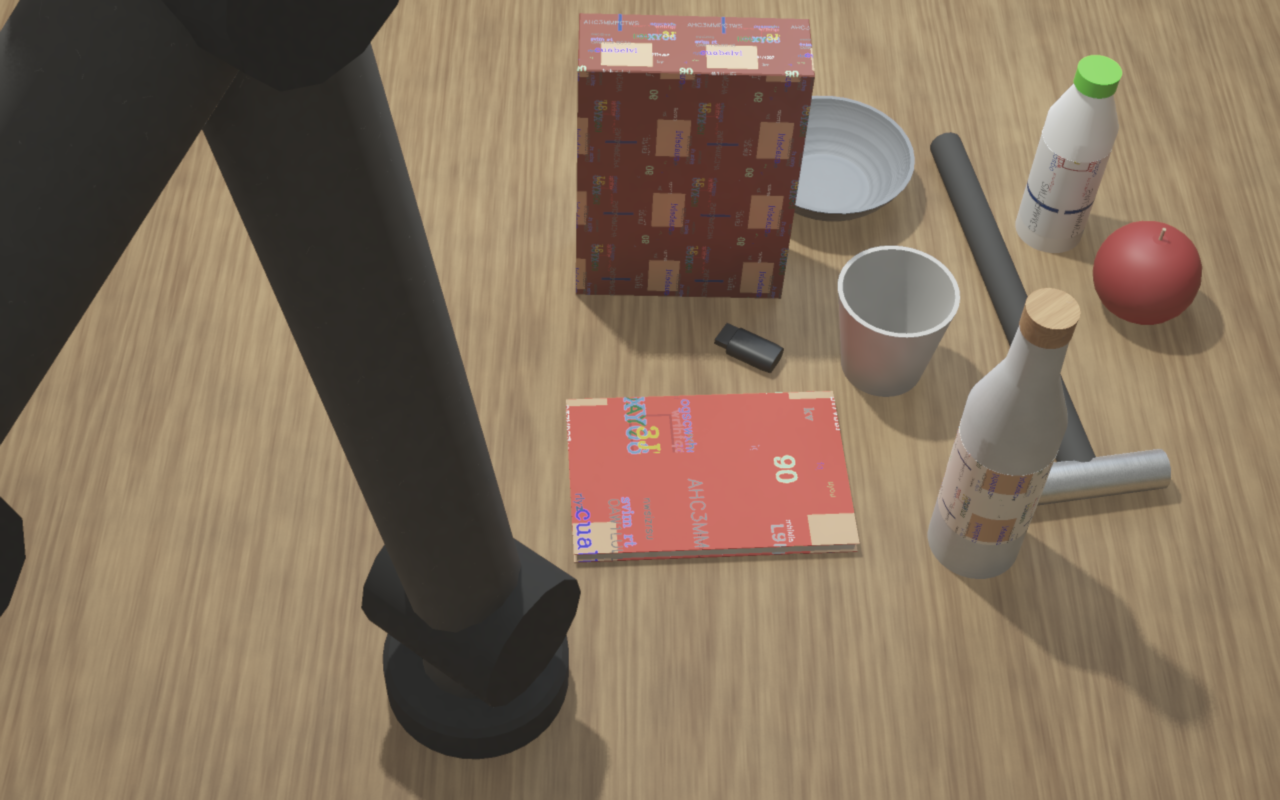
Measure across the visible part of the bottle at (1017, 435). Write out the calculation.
Actual size: about 5.8 cm
Edge pixels: (962, 417), (1058, 449)
Apparent size = sqrt((1058 - 962)^2 + (449 - 417)^2) = 101 px
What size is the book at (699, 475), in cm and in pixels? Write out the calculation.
Actual size: about 18.4 cm
Edge pixels: (570, 481), (846, 470)
Apparent size = sqrt((846 - 570)^2 + (481 - 470)^2) = 276 px
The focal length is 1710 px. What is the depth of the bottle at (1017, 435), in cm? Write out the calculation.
Distance = focal length * actual size / apparent size = 1710 * 5.8 / 101 = 98.2 cm
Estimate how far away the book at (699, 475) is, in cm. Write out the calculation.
Distance = focal length * actual size / apparent size = 1710 * 18.4 / 276 = 114.0 cm
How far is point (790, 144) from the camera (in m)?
1.12
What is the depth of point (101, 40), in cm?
49.5
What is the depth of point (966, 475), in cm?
103.5
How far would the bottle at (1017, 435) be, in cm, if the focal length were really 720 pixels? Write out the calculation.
Distance = focal length * actual size / apparent size = 720 * 5.8 / 101 = 41.3 cm
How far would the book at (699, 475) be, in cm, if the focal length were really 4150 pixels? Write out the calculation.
Distance = focal length * actual size / apparent size = 4150 * 18.4 / 276 = 276.7 cm
